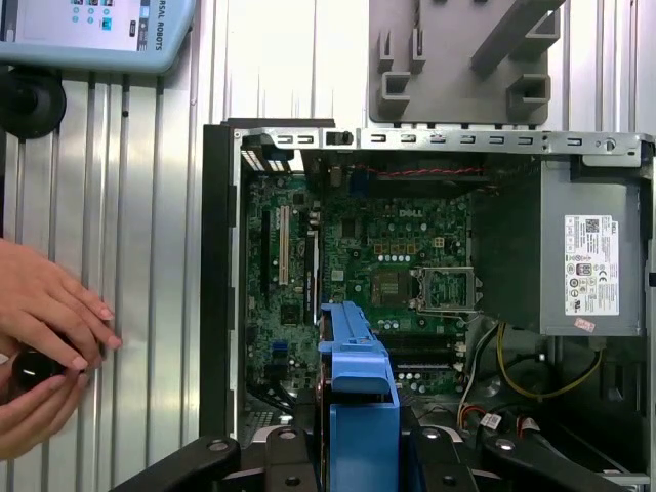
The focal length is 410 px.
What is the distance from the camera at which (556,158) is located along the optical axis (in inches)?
12.21

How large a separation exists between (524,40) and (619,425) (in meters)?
0.39

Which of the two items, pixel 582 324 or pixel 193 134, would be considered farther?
pixel 193 134

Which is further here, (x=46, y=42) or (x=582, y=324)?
(x=46, y=42)

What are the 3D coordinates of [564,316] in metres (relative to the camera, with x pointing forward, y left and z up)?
(0.313, -0.185, -0.051)

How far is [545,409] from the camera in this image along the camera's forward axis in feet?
1.40

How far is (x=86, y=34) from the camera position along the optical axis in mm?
445

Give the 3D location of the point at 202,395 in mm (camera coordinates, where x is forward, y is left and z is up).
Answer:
(293, 89, -105)

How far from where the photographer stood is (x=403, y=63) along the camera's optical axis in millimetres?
467

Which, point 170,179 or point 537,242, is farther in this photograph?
point 170,179

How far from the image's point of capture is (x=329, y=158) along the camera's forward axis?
373 millimetres

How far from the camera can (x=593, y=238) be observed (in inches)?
12.36

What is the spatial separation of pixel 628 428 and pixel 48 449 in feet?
1.94

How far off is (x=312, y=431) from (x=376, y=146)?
8.82 inches

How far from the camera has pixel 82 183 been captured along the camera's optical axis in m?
0.47

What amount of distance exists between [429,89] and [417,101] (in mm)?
20

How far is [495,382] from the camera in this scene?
45.7cm
